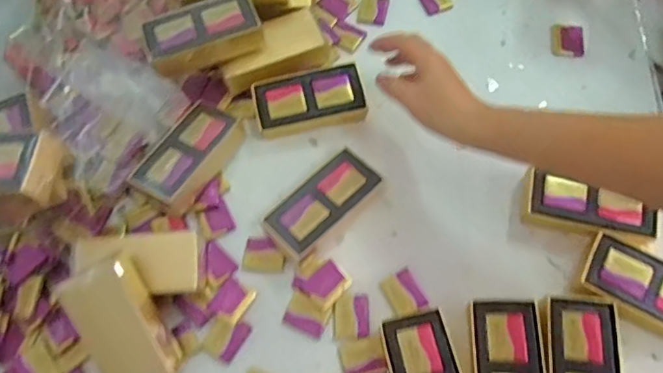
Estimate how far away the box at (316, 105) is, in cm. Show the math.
Edge pixels: (254, 110), (363, 89)
Real size ≈ 12.0 cm
Size in pixels = √((363 - 254)² + (110 - 89)²) = 111 px
Focal length ≈ 520 px
Depth = focal length × real size / size in pixels = 520 × 12.0 / 111 = 56.2 cm
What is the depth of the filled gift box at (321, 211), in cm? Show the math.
Edge pixels: (276, 244), (363, 161)
Real size ≈ 11.8 cm
Size in pixels = √((363 - 276)² + (244 - 161)²) = 120 px
Depth = focal length × real size / size in pixels = 520 × 11.8 / 120 = 51.1 cm
